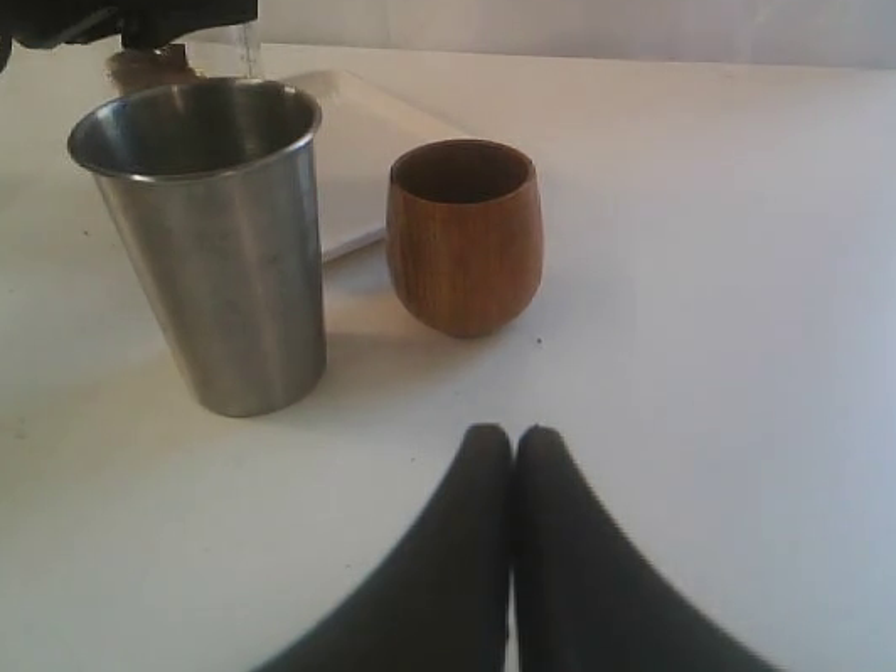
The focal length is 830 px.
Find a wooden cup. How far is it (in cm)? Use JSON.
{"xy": [465, 219], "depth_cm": 34.4}
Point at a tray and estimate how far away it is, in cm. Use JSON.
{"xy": [368, 127], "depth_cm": 59.9}
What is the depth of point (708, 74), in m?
0.67
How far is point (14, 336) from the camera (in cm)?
40.3
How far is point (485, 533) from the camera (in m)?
0.09
